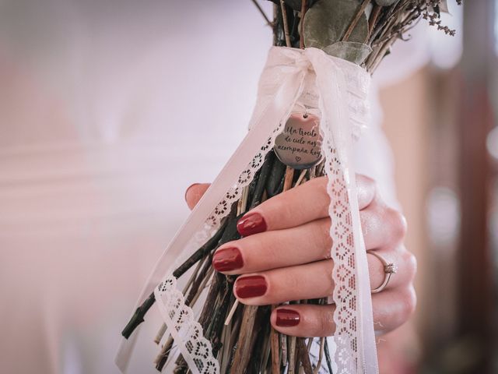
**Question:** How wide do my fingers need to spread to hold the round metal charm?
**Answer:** ~0.9 in

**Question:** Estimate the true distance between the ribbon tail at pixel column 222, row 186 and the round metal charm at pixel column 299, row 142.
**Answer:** ~1.5 in

